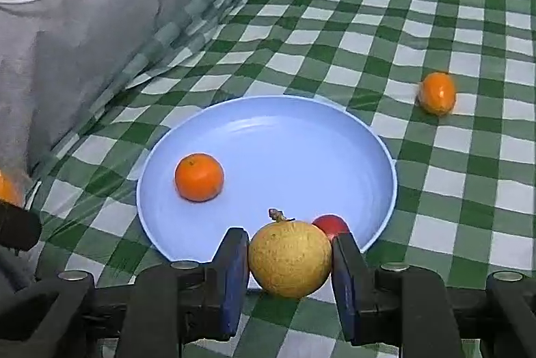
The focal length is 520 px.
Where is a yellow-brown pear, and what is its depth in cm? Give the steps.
Location: (290, 257)
Endpoints: (274, 294), (305, 222)
Span in pixels = √((305 − 274)² + (294 − 222)²) = 78 px
Physical span ≈ 2.1 cm
Depth = focal length × physical span / span in pixels = 520 × 2.1 / 78 = 14.0 cm
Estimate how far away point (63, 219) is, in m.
0.390
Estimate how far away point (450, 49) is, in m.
0.547
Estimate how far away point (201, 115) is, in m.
0.447
